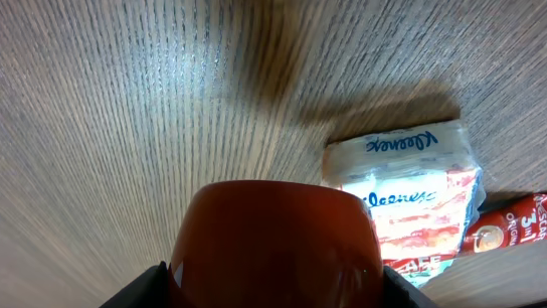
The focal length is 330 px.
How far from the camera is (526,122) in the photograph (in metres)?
0.127

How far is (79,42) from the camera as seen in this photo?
0.102m

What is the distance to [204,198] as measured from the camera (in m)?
0.085

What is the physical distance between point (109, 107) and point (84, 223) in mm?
122

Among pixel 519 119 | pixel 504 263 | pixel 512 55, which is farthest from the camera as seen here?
pixel 504 263

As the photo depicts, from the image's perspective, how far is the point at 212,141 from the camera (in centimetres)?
14.0

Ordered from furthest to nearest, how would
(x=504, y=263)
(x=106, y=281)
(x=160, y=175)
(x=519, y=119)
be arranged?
(x=106, y=281) → (x=504, y=263) → (x=160, y=175) → (x=519, y=119)

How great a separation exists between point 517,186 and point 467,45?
0.103 metres

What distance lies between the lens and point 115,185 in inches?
6.69

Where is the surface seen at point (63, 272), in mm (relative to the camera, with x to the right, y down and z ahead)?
(-193, 109, 294)

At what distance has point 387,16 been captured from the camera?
9.4 cm

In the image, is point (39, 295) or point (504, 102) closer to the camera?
point (504, 102)

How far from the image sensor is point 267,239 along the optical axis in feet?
0.246

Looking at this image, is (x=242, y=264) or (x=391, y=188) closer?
(x=242, y=264)

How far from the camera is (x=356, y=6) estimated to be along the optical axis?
9.2 centimetres

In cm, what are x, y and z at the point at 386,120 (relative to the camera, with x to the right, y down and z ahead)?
(4.4, -1.3, 12.8)

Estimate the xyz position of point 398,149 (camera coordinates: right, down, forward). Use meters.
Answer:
(0.047, -0.002, 0.123)

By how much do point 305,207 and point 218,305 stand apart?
0.030 meters

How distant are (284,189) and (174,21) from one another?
0.193ft

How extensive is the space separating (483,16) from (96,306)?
486 mm

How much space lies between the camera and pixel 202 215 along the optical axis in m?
0.082

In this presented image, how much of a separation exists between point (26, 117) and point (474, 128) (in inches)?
7.05

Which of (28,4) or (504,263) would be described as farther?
(504,263)
